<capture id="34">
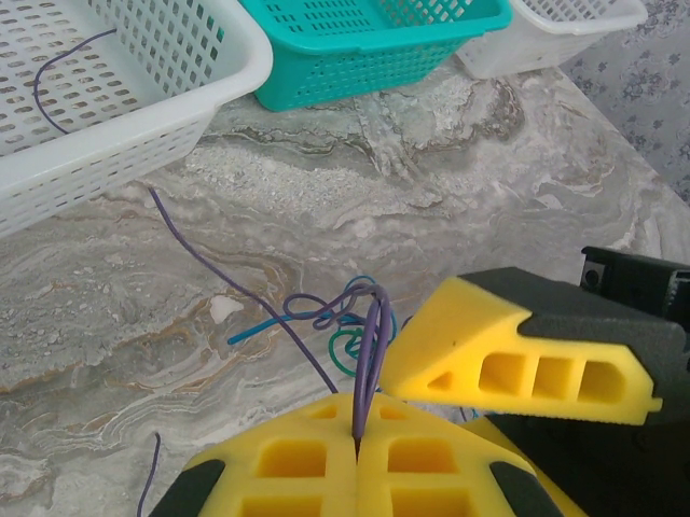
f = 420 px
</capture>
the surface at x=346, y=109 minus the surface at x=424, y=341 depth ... 11.6 inches
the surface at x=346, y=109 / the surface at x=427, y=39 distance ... 4.3 inches
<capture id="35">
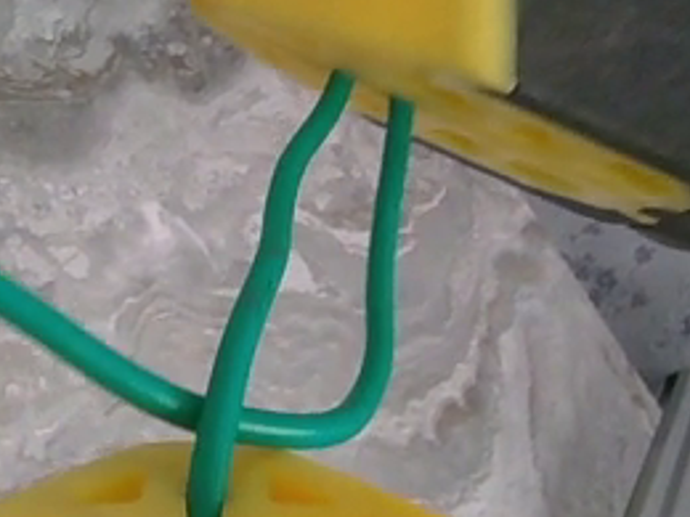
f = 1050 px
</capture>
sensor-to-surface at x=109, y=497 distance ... 3.2 inches
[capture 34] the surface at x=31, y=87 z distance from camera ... 11.5 inches
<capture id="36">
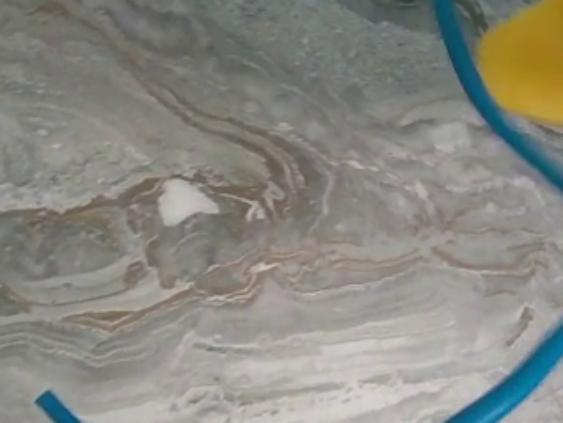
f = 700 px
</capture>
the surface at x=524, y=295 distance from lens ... 11.6 inches
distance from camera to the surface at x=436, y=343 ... 10.6 inches
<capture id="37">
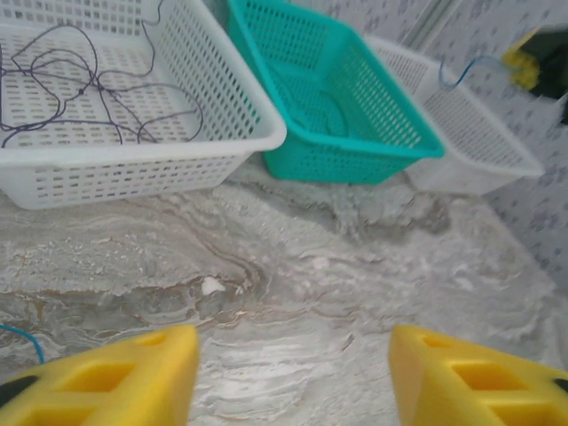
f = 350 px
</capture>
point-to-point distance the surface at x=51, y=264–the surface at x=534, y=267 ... 27.5 inches
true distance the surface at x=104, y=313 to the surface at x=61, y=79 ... 11.3 inches
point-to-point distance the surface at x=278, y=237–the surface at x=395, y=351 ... 12.2 inches
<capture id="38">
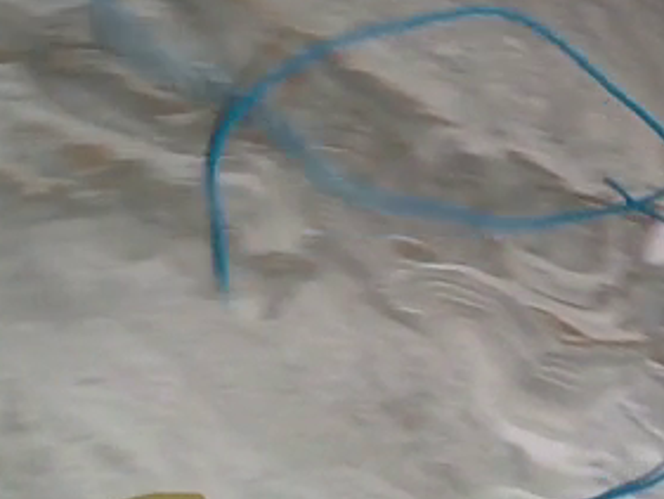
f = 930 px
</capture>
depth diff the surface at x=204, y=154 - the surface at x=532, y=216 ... -1.6 inches
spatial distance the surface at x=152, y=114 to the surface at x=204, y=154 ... 0.5 inches
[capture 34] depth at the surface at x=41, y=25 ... 12.4 inches
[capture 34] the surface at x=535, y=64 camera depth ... 20.6 inches
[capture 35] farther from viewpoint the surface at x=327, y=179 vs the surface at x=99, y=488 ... The surface at x=327, y=179
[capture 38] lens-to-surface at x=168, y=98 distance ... 8.3 inches
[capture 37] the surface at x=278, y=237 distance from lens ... 15.6 inches
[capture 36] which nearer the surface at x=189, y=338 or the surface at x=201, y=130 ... The surface at x=189, y=338
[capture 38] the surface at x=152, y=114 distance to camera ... 8.2 inches
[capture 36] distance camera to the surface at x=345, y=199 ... 11.2 inches
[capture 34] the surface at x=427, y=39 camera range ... 12.5 inches
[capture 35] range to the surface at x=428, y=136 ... 5.5 inches
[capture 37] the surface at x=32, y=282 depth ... 10.4 inches
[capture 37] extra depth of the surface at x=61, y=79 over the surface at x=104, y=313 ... 4.8 inches
